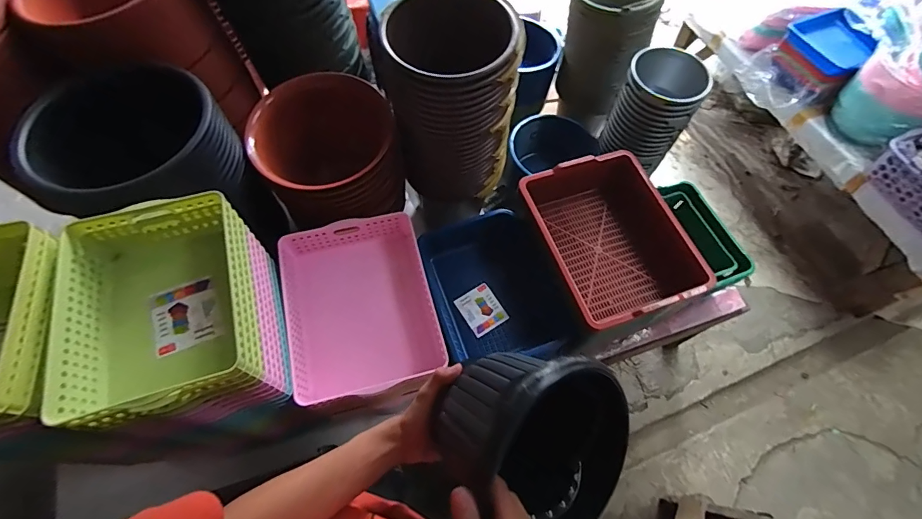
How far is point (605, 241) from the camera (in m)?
0.865
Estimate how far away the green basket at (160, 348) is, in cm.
56.4
